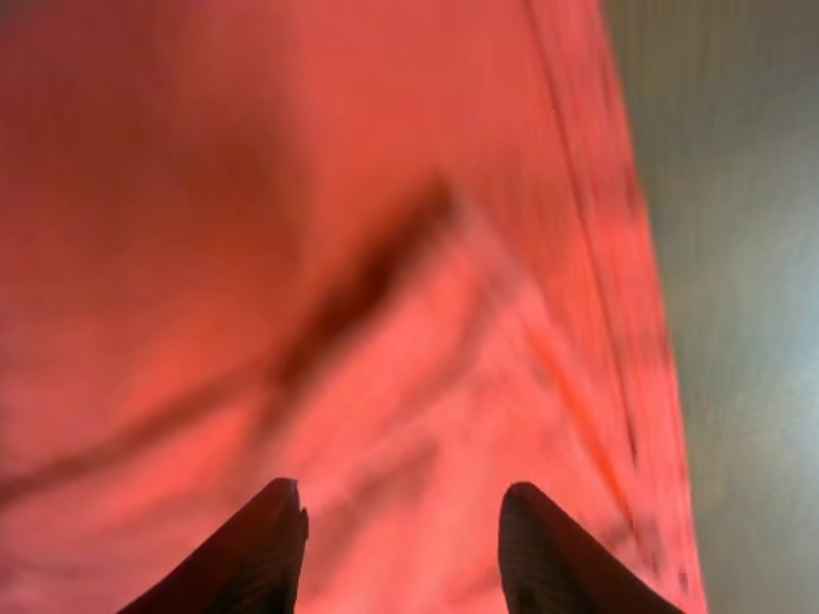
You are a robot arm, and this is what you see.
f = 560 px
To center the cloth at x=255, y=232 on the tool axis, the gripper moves 6.1cm to the left and 0.3cm up.
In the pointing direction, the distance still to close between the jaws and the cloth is 14.8cm.
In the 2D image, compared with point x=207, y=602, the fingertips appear higher.
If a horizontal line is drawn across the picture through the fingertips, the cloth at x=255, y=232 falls above it.
